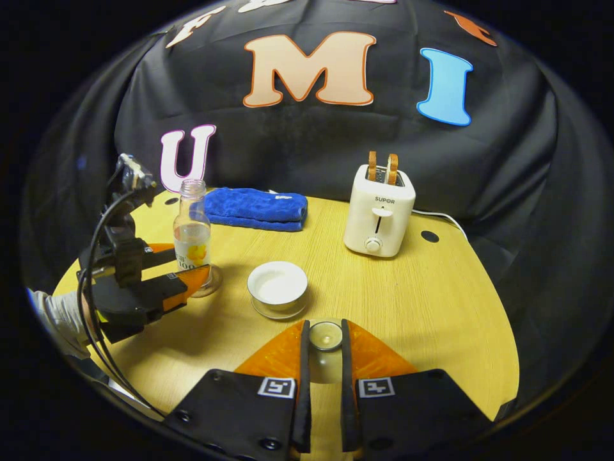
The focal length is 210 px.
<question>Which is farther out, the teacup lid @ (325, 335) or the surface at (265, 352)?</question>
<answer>the teacup lid @ (325, 335)</answer>
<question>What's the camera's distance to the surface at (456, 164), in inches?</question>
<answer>~17.8 in</answer>
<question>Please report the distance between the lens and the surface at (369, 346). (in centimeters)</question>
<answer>~10.1 cm</answer>
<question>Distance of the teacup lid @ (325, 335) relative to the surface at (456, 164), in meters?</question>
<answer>~0.610 m</answer>
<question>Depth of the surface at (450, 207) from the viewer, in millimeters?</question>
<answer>~528 mm</answer>
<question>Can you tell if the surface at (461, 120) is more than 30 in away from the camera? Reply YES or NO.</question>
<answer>NO</answer>
